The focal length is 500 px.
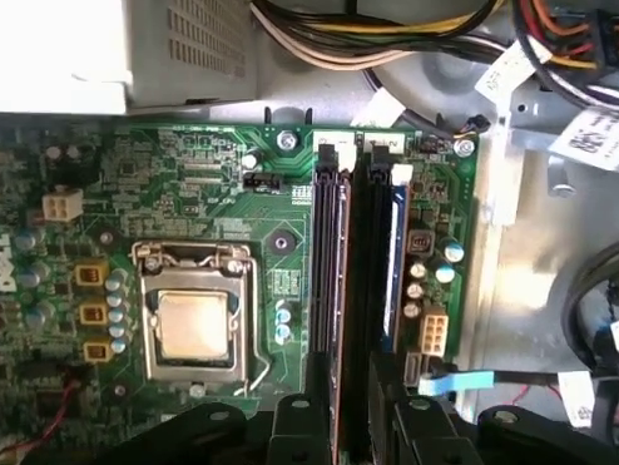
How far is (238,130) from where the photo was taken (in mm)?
201

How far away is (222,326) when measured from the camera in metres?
0.218

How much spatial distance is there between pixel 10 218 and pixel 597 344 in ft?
0.894

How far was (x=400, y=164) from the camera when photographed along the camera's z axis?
20.4cm

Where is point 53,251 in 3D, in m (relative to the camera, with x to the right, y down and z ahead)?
(-0.111, 0.008, 0.214)

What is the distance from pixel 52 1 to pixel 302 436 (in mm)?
82

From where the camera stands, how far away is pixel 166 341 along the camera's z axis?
220 mm

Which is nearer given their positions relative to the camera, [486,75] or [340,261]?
[486,75]

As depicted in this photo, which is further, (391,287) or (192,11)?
(391,287)

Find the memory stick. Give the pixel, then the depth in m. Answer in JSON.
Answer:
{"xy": [352, 345], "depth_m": 0.213}

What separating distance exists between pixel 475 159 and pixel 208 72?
0.438 feet

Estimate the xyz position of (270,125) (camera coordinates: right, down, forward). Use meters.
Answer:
(-0.016, -0.043, 0.201)

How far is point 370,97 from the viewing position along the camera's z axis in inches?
8.01

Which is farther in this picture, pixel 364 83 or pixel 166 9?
pixel 364 83

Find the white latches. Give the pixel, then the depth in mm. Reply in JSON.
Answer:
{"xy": [400, 172], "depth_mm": 185}

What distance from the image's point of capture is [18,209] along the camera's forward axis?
209mm

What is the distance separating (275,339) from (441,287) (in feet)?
0.257

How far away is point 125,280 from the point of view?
216 mm

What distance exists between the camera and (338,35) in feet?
0.616
